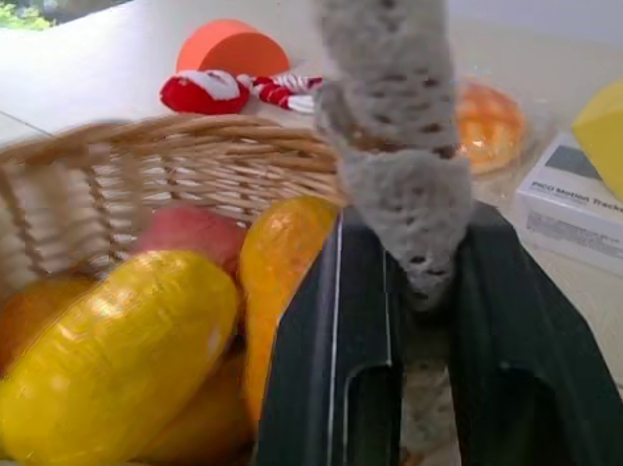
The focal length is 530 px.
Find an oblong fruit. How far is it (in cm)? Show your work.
Location: (127, 355)
Edge pixels: (65, 312), (172, 419)
Size in the image = sqrt((172 - 65)**2 + (419 - 312)**2) = 151 px
True size ~ 4.5 cm
Distance from the camera = focal length * true size / size in the image = 530 * 4.5 / 151 = 15.8 cm
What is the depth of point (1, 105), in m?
0.507
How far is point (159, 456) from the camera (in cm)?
16.1
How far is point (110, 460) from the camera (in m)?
0.145
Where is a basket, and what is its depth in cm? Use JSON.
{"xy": [62, 203], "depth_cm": 20.8}
